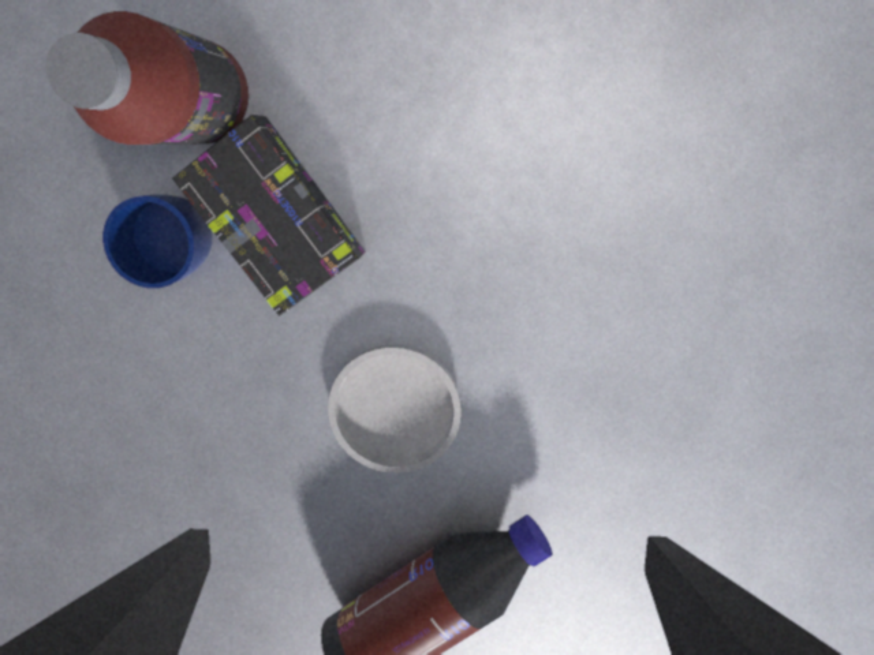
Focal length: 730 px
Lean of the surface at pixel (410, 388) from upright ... 90 deg
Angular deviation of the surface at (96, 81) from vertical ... 90 deg
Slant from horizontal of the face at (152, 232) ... 0 deg
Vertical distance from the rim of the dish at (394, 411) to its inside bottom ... 10 mm
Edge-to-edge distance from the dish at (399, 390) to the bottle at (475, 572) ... 48 mm
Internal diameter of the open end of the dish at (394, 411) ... 76 mm
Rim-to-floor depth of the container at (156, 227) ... 30 mm
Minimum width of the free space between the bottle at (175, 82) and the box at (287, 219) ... 4 mm
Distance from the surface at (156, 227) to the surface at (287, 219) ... 91 mm
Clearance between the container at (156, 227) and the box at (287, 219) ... 6 mm
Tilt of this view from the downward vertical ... 15 deg
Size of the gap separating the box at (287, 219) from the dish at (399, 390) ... 50 mm
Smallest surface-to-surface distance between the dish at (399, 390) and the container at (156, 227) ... 108 mm
